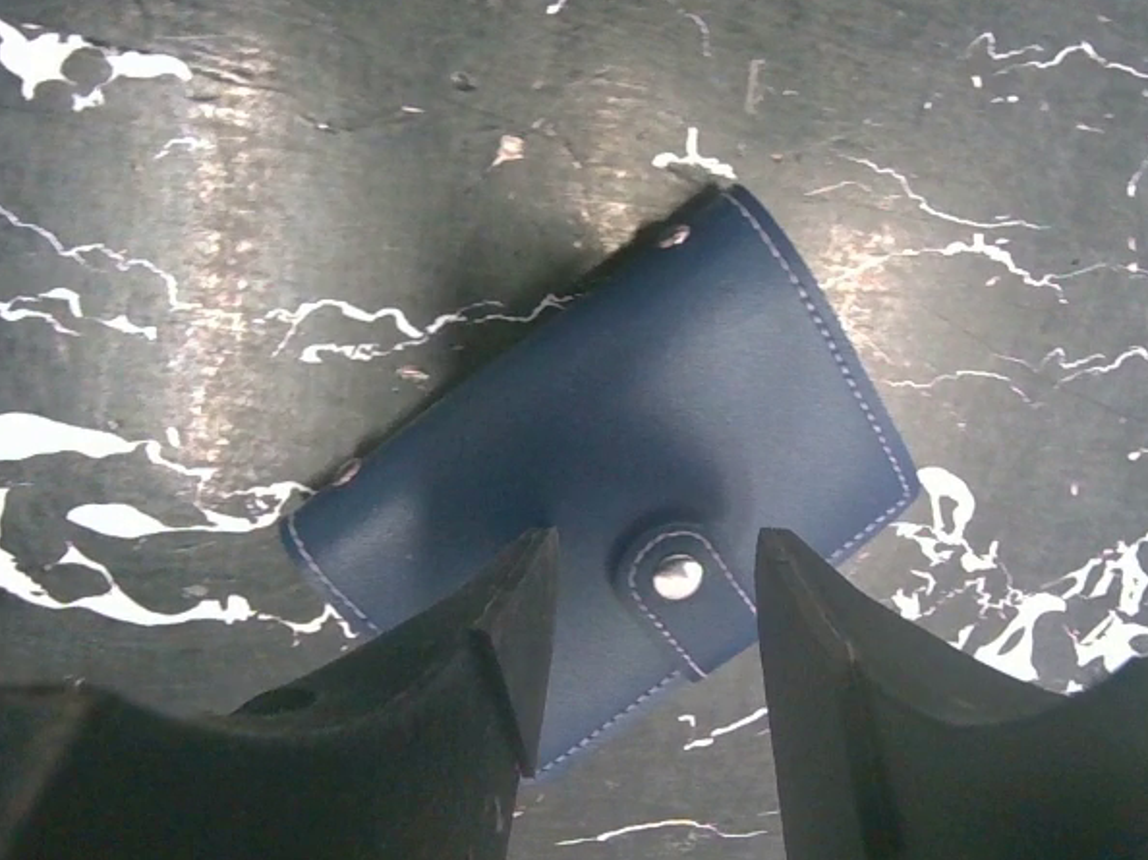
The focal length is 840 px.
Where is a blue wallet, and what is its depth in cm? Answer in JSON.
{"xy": [673, 426], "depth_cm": 15.4}
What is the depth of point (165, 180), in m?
0.139
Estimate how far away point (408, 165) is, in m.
0.147
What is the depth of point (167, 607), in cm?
16.1
